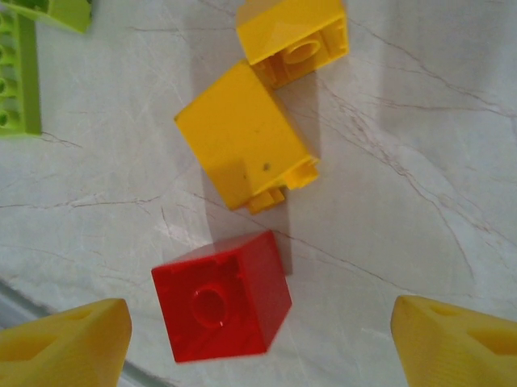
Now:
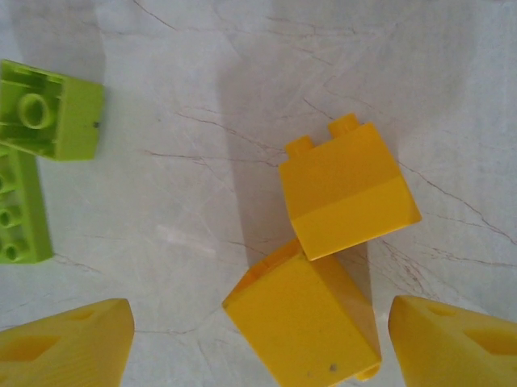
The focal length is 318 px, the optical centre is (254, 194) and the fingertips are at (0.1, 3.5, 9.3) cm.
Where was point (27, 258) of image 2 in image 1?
[17, 128]
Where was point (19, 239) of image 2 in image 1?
[12, 111]
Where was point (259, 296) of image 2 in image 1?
[205, 105]
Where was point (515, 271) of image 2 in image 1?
[451, 114]
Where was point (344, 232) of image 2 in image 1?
[280, 33]
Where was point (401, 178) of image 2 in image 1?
out of view
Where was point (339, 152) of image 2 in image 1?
out of view
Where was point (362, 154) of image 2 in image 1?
out of view
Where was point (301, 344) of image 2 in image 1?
[239, 146]
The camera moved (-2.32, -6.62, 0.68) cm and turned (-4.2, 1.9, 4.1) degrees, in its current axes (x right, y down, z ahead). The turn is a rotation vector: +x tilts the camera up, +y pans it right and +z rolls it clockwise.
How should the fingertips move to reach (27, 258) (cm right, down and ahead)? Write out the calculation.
Same point in image 1: (17, 128)
Lens distortion: small
Corrected for the turn = (17, 128) rotated by (4.2, -1.9, -4.1) degrees = (-9, 120)
Shift in y = 120 - 258 = -138 px
Pixels from centre = 120 - 194 = -74 px
Depth = (focal length * move down - pixels from centre * move ahead) / shift = (318 * (-6.62) - (-74) * 0.68) / (-138) = (-2105.16 - (-50.32)) / (-138) = -2054.84 / (-138) = 14.9 cm
Right of the camera: about -10.8 cm
Down from the camera: about 3.0 cm
From the fingertips = (right, down, depth) - fingertips = (-10.8, 3.0, 14.9) - (0.1, 3.5, 9.3) = (-10.9, -0.5, 5.6) cm
Would closing now pinch that exact spot? no
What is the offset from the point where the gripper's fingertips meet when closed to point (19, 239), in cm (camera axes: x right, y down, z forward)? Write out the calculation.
Same point in image 1: (12, 111)
Lens distortion: small
Corrected for the turn = (12, 111) rotated by (4.2, -1.9, -4.1) degrees = (-17, 102)
Shift in y = 102 - 239 = -137 px
Pixels from centre = 102 - 194 = -92 px
Depth = (focal length * move down - pixels from centre * move ahead) / shift = (318 * (-6.62) - (-92) * 0.68) / (-137) = (-2105.16 - (-62.56)) / (-137) = -2042.6 / (-137) = 14.9 cm
Right of the camera = (x - centre x) * depth / focal length = (19 - 254) * 14.9 / 318 = -11.0 cm
Down from the camera = (y - centre y) * depth / focal length = (239 - 194) * 14.9 / 318 = 2.1 cm
From the fingertips = (right, down, depth) - fingertips = (-11.0, 2.1, 14.9) - (0.1, 3.5, 9.3) = (-11.1, -1.4, 5.6) cm
Would closing now pinch that exact spot? no
